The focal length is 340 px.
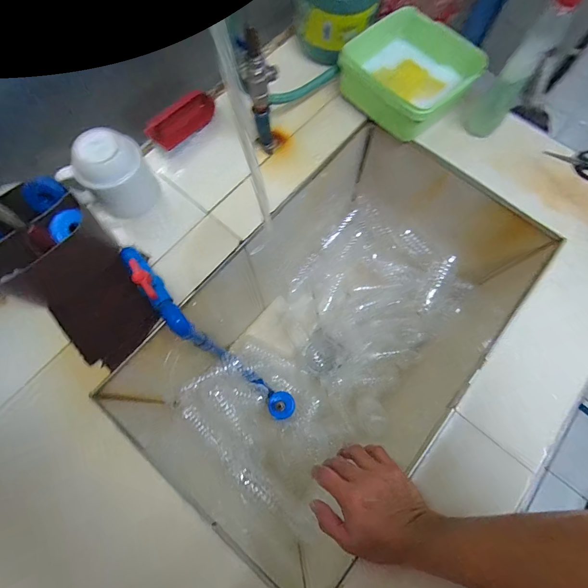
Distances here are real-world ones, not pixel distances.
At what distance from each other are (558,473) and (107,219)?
161.8 centimetres

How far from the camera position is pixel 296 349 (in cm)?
88.4

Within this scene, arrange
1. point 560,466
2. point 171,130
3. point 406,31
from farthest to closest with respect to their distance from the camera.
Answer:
point 560,466 > point 406,31 > point 171,130

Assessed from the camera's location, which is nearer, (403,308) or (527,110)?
(403,308)

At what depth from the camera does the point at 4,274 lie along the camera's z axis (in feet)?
1.51

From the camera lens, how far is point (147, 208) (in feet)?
1.91

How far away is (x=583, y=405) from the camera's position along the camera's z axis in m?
1.34

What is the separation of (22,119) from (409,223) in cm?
72.7

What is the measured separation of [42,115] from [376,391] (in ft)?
2.54

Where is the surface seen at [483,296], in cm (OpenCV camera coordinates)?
(41.5, 0.6, 75.2)

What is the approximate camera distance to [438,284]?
2.462 feet

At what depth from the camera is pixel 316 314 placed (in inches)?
35.46

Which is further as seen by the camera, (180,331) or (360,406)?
(360,406)

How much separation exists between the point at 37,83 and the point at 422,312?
2.548ft

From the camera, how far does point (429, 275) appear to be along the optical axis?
0.79 meters

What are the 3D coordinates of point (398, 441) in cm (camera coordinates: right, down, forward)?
(23.3, 33.0, 76.9)

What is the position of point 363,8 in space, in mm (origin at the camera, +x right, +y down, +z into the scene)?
(122, -504, 605)

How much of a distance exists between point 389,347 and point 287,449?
31.6 cm

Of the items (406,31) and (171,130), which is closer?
(171,130)

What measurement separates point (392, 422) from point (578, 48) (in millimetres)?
2298

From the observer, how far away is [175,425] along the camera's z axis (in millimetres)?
705

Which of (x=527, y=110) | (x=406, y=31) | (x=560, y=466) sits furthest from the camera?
(x=527, y=110)

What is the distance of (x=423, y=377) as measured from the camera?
76.5cm
